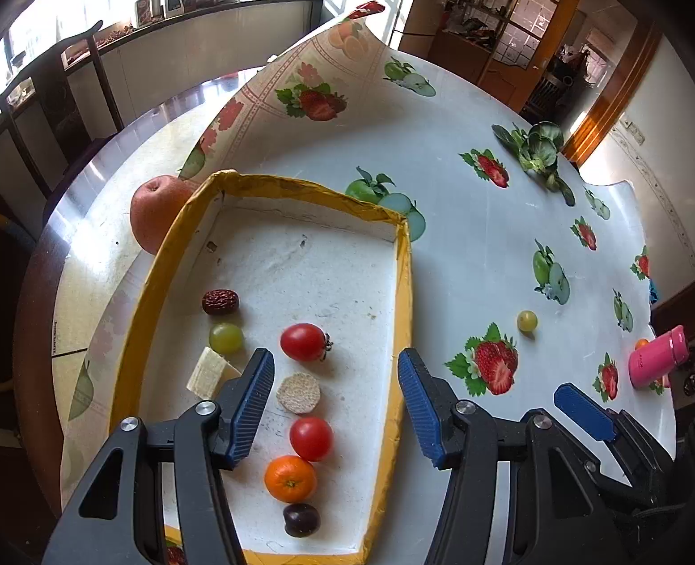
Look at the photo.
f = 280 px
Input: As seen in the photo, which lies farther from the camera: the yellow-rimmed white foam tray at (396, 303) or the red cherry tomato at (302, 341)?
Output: My answer is the yellow-rimmed white foam tray.
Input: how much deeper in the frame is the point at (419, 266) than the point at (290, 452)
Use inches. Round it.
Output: 4 in farther.
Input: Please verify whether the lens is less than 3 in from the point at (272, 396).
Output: Nope
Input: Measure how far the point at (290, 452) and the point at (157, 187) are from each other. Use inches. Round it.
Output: About 9 in, straight-line.
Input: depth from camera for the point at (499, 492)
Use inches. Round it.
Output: Estimated at 7 in.
